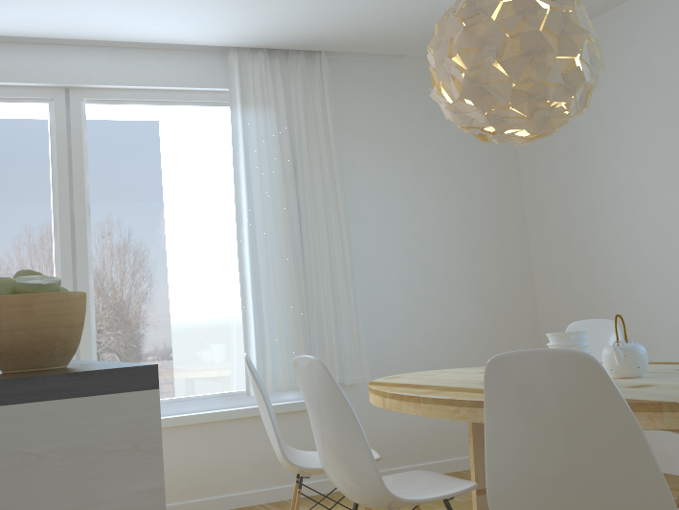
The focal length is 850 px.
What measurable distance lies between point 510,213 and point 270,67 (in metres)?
1.96

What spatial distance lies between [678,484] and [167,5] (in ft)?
12.1

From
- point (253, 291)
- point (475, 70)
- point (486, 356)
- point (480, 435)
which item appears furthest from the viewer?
point (486, 356)

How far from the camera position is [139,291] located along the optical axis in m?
4.89

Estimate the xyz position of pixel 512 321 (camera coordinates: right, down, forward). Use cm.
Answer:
(116, 44, 583)

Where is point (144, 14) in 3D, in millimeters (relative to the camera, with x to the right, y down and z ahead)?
(-1050, -1288, 4429)

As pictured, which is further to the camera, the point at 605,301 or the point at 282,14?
the point at 605,301

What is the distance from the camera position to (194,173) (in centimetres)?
510

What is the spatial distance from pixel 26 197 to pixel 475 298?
2.92m

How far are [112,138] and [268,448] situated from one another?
203cm

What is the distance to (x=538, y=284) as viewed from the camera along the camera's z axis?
5894 millimetres

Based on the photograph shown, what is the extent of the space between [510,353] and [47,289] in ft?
3.27

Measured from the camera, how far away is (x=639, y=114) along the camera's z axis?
16.3ft

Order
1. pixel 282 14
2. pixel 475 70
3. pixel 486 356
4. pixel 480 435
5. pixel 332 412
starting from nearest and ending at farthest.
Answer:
pixel 332 412, pixel 475 70, pixel 480 435, pixel 282 14, pixel 486 356

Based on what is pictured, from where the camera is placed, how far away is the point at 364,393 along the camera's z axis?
17.4 feet

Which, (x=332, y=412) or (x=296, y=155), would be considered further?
(x=296, y=155)

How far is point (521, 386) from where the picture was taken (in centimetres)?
191

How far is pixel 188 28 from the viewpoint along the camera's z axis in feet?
15.4

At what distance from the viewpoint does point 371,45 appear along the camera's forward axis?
5.33 m

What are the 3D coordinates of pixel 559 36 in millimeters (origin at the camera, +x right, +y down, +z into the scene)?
(759, -752, 2917)

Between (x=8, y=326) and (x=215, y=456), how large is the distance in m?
3.50

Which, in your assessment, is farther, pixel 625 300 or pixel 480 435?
pixel 625 300

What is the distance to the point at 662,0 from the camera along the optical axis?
15.5 feet
